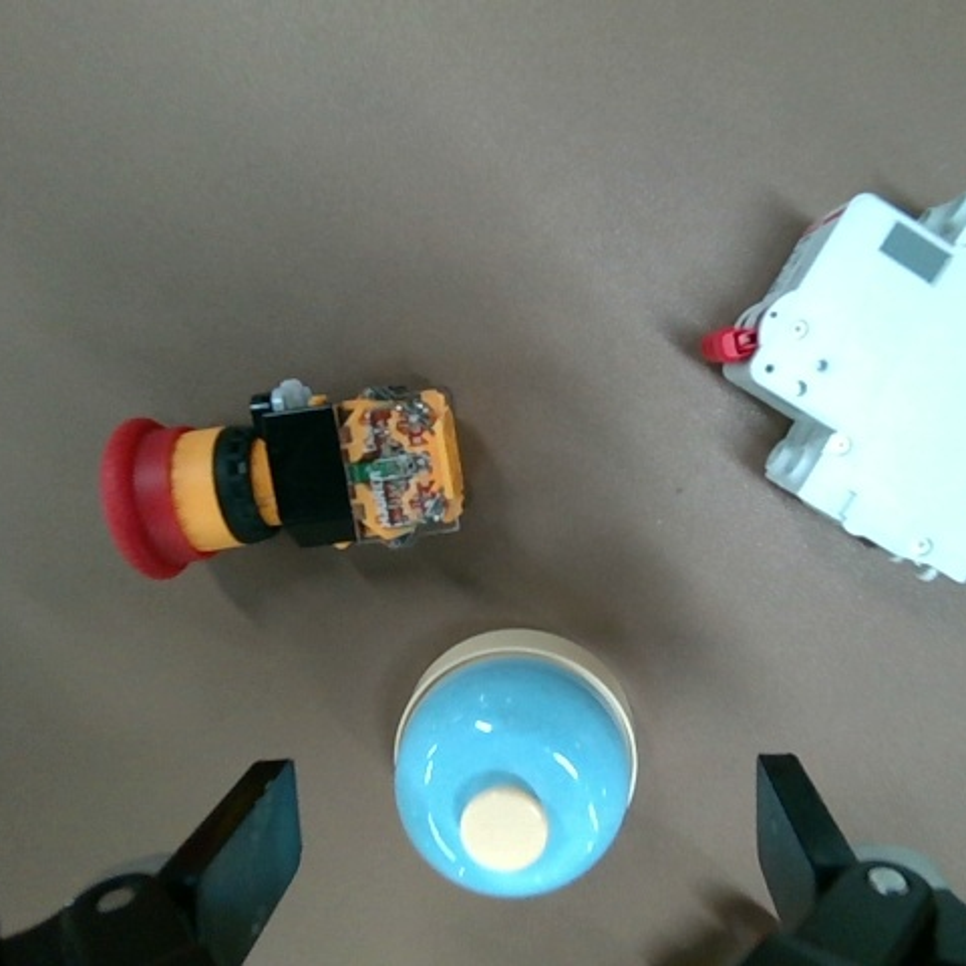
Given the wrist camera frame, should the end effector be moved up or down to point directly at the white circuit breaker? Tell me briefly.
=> Up from the camera's view.
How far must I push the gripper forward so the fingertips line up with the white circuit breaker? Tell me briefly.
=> 0.7cm.
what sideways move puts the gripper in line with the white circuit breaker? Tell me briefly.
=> Close to 8.1cm right.
